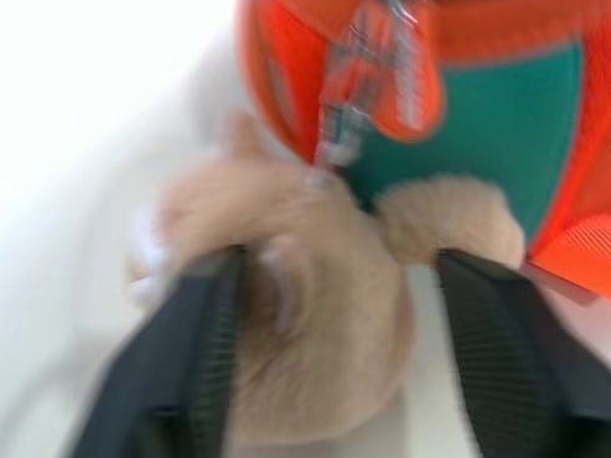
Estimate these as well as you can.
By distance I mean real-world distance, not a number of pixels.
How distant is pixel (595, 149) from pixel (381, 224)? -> 5.3 centimetres
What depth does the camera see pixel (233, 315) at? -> 8.3 centimetres
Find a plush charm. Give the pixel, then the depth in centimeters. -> (298, 329), 9.4 centimetres
